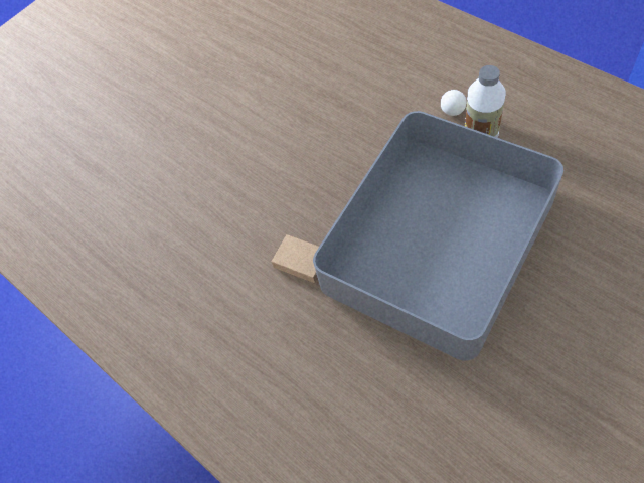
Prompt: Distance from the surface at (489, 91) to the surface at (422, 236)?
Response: Approximately 24.2 cm

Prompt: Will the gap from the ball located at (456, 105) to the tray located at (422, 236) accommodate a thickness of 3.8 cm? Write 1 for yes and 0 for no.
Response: 1

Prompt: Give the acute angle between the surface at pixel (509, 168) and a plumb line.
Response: Approximately 1°

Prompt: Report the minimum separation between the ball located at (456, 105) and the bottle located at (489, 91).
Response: Approximately 1.7 cm

